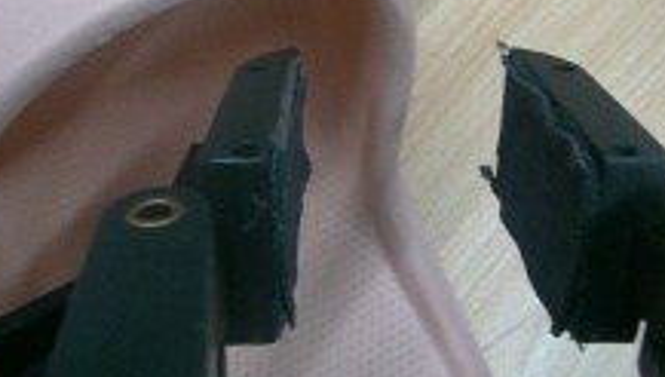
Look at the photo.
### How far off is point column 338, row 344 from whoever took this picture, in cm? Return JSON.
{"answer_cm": 16.3}

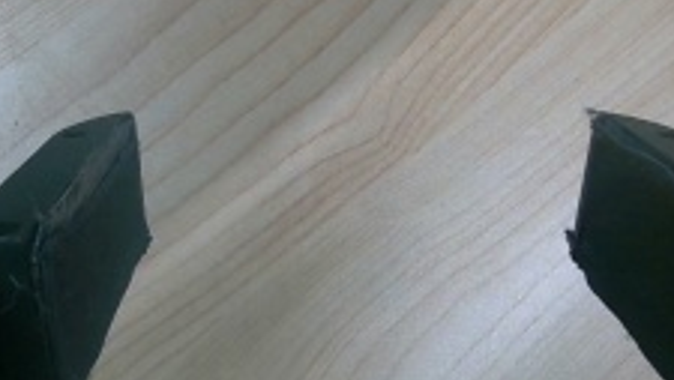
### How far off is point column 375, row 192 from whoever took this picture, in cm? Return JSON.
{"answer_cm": 17.6}

